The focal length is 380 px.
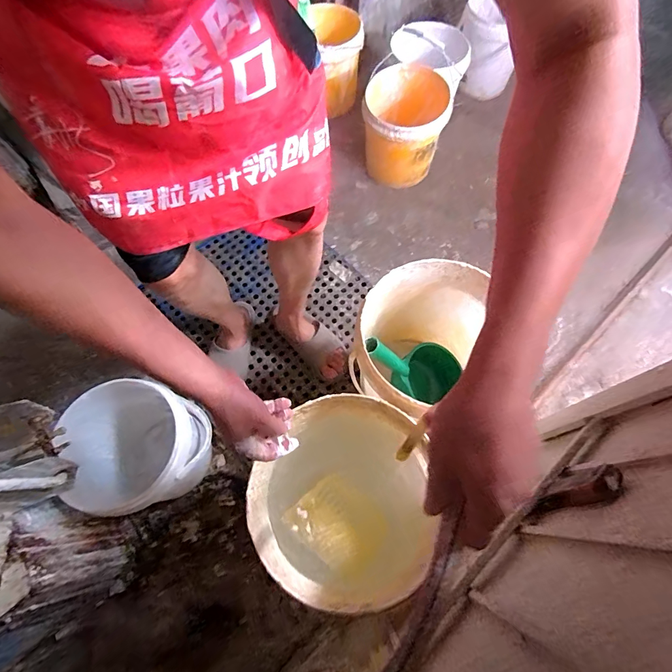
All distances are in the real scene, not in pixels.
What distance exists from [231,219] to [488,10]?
1440 mm

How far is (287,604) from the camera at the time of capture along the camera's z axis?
2.761ft

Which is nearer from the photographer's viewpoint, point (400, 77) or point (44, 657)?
point (44, 657)

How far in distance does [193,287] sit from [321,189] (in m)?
0.293

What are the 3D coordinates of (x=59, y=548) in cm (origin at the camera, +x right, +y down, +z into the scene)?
(-47.3, 36.4, 64.6)

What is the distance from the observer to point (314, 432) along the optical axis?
70.0cm

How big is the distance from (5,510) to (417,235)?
1224 millimetres

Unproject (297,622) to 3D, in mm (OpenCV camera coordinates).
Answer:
(-83, 623, 820)

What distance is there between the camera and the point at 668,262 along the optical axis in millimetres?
1294

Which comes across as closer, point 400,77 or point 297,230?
point 297,230

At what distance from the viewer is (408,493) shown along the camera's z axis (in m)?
0.652

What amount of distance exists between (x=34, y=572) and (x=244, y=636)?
0.454 meters

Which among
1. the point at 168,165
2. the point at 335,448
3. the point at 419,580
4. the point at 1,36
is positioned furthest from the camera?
the point at 335,448

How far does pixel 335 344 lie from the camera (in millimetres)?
1056

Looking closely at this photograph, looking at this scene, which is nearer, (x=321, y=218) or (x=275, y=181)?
(x=275, y=181)

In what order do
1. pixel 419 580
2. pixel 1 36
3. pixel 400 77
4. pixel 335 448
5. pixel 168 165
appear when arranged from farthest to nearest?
pixel 400 77 → pixel 335 448 → pixel 419 580 → pixel 168 165 → pixel 1 36

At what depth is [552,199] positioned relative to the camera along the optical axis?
0.243 m

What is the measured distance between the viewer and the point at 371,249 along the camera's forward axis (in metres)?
1.251

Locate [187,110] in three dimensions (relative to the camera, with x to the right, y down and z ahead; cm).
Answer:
(-17.4, -26.5, 44.2)

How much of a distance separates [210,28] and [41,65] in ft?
0.592

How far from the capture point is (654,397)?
40.1cm

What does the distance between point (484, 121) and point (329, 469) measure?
145.2cm

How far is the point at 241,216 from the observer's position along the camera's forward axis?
56.7 centimetres
